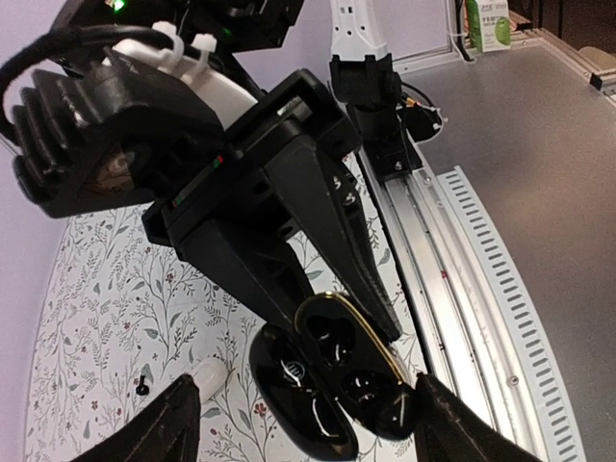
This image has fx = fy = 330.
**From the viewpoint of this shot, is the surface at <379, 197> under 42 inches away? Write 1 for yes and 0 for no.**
1

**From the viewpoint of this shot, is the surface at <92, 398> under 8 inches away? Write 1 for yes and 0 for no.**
0

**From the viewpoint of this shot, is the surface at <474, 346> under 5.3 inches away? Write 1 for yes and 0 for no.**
0

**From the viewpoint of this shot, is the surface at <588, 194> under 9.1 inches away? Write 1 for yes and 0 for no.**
0

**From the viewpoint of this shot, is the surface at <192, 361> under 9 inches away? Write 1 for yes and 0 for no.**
0

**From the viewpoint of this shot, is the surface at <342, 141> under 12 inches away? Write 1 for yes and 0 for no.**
1

